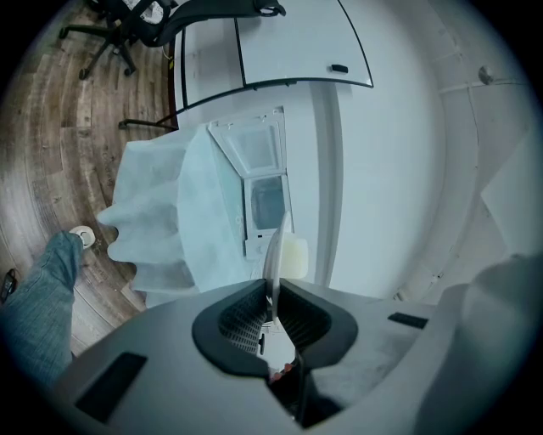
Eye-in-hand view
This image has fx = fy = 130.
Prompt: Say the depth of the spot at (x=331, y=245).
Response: about 137.9 centimetres

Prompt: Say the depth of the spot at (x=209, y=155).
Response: about 37.2 centimetres

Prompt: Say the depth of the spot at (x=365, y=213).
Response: about 108.2 centimetres

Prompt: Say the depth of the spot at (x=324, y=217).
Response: about 126.4 centimetres

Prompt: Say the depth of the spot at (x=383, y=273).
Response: about 144.2 centimetres

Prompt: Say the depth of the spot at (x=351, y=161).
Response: about 89.9 centimetres

